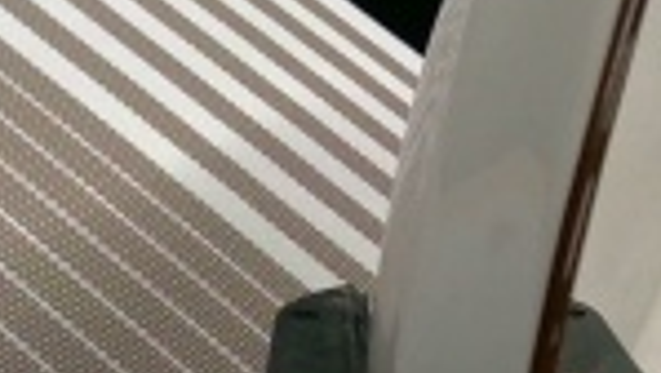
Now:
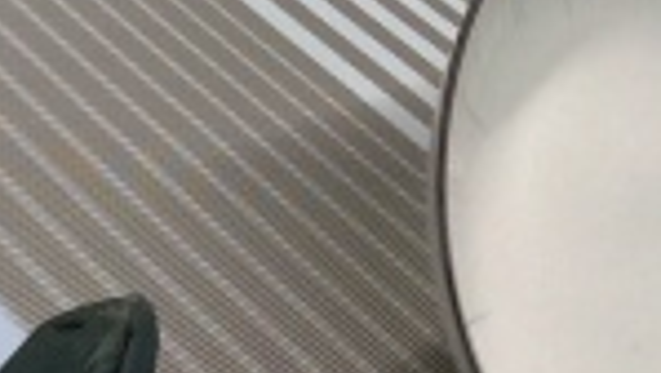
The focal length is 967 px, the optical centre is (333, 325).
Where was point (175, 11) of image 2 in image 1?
out of view
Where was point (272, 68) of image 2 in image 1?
out of view
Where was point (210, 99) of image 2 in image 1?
out of view
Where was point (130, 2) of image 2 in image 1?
out of view
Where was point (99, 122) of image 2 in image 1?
out of view
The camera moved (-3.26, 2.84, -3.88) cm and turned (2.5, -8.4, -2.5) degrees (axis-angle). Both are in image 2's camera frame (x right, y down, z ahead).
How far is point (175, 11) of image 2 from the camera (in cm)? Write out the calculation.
Match in image 1: out of view, so can't triangulate
Estimated depth ≈ 32.4 cm
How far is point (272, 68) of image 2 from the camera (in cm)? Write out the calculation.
Match in image 1: out of view, so can't triangulate
Estimated depth ≈ 32.0 cm
